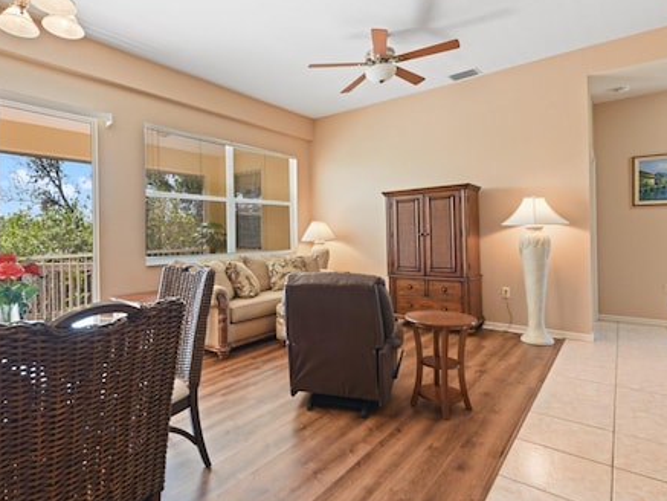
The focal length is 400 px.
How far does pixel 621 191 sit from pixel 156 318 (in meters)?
5.73

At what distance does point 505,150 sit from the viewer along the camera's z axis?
4.83 m

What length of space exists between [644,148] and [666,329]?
2047mm

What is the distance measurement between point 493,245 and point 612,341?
1453 mm

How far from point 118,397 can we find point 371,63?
10.4ft

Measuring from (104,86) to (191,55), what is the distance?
909 mm

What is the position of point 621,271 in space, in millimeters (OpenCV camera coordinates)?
(3393, 223, 5222)

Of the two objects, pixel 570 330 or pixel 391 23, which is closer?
pixel 391 23

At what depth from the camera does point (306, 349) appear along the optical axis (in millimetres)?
2687

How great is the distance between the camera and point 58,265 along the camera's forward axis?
347 cm

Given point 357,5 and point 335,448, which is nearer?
point 335,448

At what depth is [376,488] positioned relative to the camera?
196 centimetres

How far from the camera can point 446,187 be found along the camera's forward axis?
466 cm

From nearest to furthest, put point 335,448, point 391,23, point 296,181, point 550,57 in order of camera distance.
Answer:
1. point 335,448
2. point 391,23
3. point 550,57
4. point 296,181

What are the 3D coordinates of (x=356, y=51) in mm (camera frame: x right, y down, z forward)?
(208, -2035, 4003)

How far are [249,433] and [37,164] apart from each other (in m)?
3.03

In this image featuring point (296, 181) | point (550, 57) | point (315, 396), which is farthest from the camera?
point (296, 181)

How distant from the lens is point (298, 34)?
356 centimetres

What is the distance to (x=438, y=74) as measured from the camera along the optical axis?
472 centimetres

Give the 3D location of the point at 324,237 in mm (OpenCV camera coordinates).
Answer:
(-175, -207, 5889)

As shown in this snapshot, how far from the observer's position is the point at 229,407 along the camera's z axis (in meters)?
2.74

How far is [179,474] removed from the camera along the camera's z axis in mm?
1987
